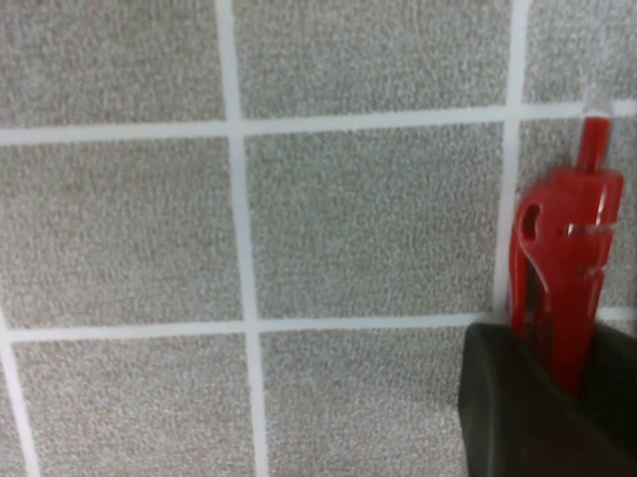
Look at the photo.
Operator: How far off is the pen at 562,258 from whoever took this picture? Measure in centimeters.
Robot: Its depth is about 10.2 cm.
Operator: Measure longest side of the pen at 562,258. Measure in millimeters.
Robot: 42 mm.
